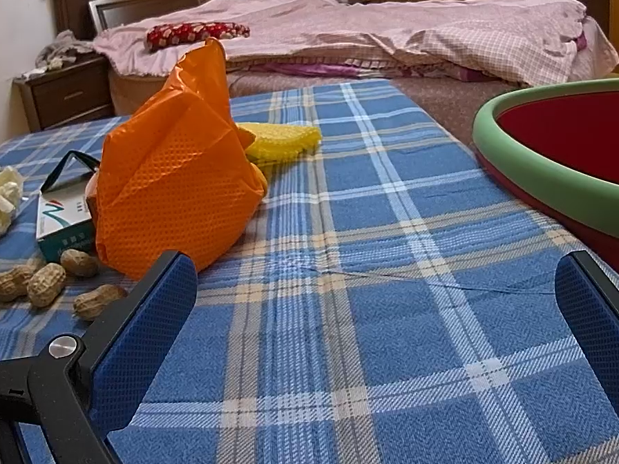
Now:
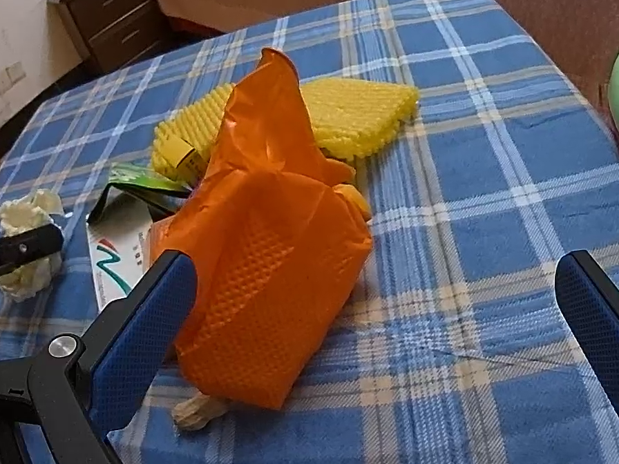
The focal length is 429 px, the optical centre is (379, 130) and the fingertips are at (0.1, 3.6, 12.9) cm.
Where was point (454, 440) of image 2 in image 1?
[309, 324]
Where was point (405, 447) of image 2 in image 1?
[265, 328]
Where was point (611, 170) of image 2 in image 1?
[469, 172]
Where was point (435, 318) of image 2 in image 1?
[306, 251]
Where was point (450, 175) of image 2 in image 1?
[335, 178]
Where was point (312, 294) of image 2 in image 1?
[208, 207]
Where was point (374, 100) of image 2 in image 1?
[284, 131]
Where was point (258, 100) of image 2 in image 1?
[197, 66]
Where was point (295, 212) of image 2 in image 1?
[208, 131]
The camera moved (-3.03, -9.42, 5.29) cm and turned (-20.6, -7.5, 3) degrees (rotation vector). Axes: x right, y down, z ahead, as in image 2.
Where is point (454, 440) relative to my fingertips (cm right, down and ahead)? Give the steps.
Match in image 1: (309, 324)
Lens distortion: too large to triangulate
Estimated depth ≈ 12.3 cm
Right of the camera ≈ 2.7 cm
Down from the camera ≈ 11.2 cm
Offset = (right, down, depth) - fingertips = (2.7, 11.2, 12.3) - (0.1, 3.6, 12.9) = (2.6, 7.6, -0.6) cm
If I closed now, would that point be between the fingertips? no
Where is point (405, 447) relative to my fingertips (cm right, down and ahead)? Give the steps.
Match in image 1: (265, 328)
Lens distortion: too large to triangulate
Estimated depth ≈ 12.5 cm
Right of the camera ≈ 1.0 cm
Down from the camera ≈ 11.6 cm
Offset = (right, down, depth) - fingertips = (1.0, 11.6, 12.5) - (0.1, 3.6, 12.9) = (0.9, 8.0, -0.4) cm
If I closed now, would that point be between the fingertips? no
